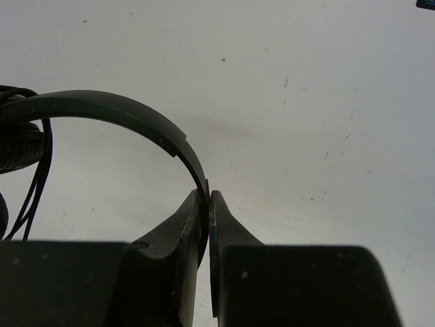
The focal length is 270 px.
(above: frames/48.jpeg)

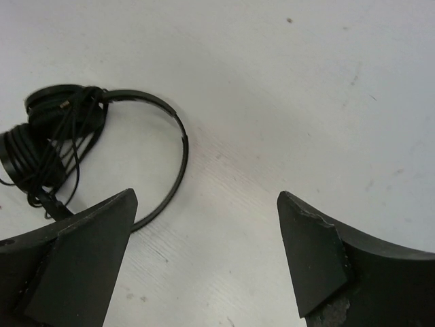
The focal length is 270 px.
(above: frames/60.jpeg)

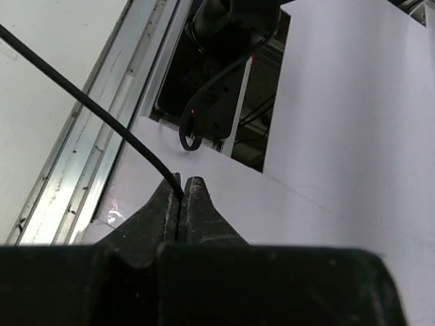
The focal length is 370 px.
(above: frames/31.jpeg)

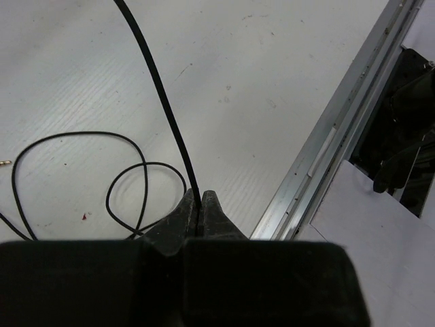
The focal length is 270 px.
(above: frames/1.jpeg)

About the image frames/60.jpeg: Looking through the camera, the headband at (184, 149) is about 12.1 inches away.
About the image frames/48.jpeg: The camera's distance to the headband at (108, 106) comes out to 4.2 inches.
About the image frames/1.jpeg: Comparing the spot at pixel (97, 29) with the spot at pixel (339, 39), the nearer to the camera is the spot at pixel (97, 29).
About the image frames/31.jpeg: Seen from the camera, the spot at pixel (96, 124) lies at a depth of 11.0 inches.
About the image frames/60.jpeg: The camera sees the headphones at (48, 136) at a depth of 10.4 inches.
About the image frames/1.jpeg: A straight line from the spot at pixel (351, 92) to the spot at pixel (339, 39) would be 2.9 inches long.
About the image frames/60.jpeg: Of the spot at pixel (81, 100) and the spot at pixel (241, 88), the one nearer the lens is the spot at pixel (81, 100).
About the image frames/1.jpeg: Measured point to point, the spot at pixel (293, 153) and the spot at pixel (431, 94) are 6.2 inches apart.
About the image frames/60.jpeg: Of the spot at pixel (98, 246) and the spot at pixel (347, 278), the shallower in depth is the spot at pixel (347, 278).
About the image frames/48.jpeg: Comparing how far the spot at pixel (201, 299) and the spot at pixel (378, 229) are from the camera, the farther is the spot at pixel (378, 229).
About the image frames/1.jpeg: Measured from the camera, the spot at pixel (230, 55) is 12.1 inches away.
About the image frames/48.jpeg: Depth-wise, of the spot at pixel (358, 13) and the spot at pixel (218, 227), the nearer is the spot at pixel (218, 227).
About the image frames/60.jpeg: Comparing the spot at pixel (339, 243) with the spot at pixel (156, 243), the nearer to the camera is the spot at pixel (339, 243).
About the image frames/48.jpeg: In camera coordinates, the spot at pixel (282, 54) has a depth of 17.3 inches.
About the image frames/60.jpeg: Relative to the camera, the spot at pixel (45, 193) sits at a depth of 10.3 inches.
